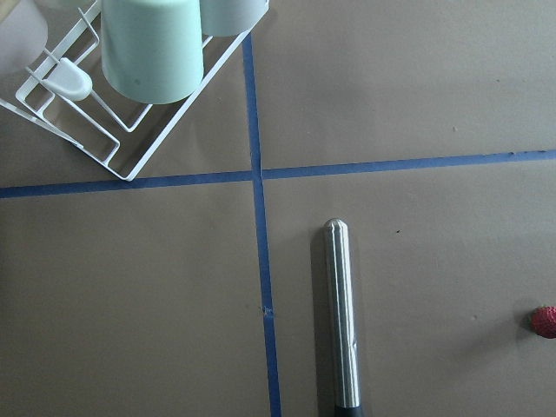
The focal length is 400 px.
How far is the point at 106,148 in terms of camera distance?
0.386m

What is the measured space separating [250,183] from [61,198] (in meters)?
0.179

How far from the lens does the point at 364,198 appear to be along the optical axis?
15.82 inches

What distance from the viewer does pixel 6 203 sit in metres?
0.378

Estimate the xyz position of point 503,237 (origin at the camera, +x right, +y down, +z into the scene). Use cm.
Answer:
(22.8, 2.7, 40.9)

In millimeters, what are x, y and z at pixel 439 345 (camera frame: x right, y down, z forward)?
(158, 132, 397)

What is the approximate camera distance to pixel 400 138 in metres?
0.408

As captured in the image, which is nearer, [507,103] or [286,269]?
[286,269]

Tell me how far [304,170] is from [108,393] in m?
0.279

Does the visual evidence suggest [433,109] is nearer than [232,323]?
No

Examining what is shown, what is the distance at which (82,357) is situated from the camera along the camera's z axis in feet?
1.225

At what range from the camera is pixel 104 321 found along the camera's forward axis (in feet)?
1.236

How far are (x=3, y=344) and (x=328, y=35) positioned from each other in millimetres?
429

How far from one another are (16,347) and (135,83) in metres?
0.271

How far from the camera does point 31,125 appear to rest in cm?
38.4

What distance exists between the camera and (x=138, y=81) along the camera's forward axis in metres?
0.283

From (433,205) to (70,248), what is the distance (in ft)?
1.163

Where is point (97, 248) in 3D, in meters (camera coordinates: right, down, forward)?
(-0.170, 0.036, 0.381)

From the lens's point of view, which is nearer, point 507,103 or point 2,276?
point 2,276

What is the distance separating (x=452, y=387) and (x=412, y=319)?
77 mm

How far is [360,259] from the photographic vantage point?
1.306 ft
